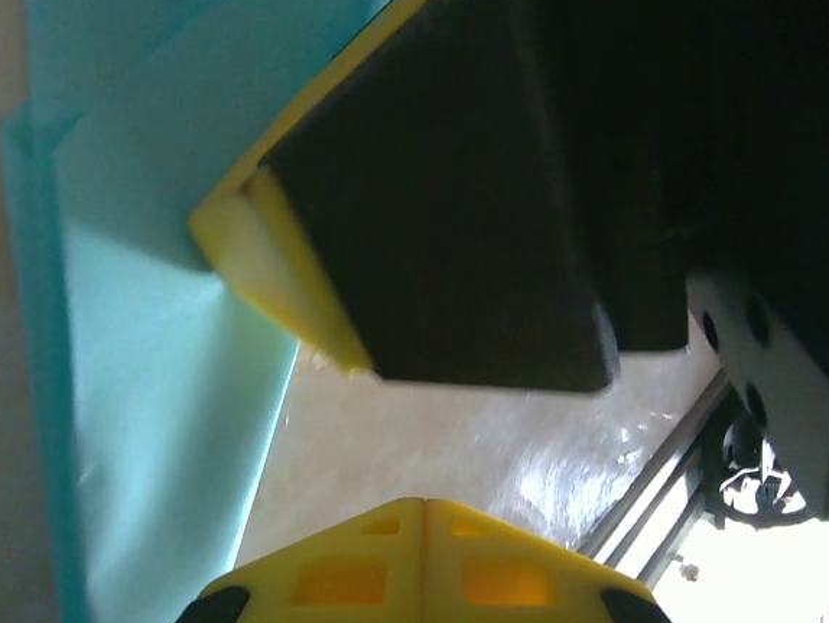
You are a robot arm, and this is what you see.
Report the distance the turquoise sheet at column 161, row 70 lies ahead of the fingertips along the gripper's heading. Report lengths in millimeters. About 32 mm.
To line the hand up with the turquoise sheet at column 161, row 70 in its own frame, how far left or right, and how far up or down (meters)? Move the gripper 0.044 m to the left and 0.068 m up.
